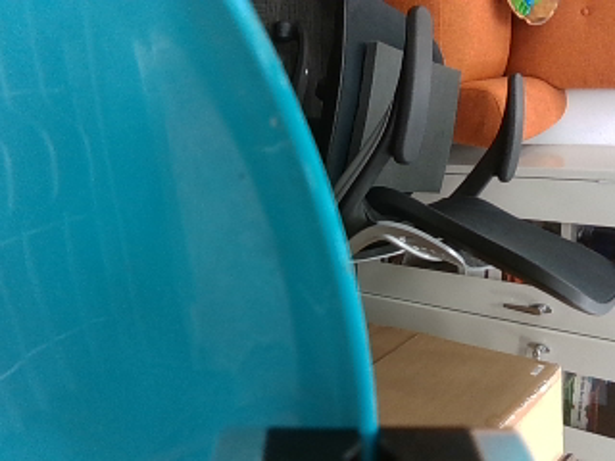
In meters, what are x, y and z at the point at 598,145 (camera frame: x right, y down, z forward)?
(0.962, -0.289, 2.026)

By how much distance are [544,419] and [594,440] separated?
0.573 meters

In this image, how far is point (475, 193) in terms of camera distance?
1.477 m

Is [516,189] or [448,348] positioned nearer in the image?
[448,348]

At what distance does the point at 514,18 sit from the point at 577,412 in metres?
1.268

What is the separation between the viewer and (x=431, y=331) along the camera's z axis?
189.6 cm

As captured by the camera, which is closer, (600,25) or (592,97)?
(600,25)

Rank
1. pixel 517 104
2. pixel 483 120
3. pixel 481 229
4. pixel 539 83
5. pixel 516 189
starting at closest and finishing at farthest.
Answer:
1. pixel 481 229
2. pixel 517 104
3. pixel 483 120
4. pixel 516 189
5. pixel 539 83

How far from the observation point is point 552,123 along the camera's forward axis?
6.654 feet

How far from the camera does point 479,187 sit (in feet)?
4.822

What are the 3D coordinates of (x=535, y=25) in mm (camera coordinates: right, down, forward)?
(714, -668, 1942)

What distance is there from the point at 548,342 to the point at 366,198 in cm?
91.0

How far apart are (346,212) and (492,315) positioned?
0.876 m

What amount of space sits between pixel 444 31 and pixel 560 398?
998mm

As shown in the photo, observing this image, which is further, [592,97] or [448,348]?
[592,97]

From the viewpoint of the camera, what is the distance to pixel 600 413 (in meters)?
1.747

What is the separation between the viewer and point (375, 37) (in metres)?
1.234

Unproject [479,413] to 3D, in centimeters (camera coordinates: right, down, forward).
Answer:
(32.6, 37.2, 119.1)

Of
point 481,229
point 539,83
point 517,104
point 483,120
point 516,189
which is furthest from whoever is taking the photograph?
point 539,83

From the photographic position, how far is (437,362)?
1412mm

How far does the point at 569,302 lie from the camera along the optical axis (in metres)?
0.952

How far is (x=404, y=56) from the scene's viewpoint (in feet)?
3.236

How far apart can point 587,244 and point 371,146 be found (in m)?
0.986
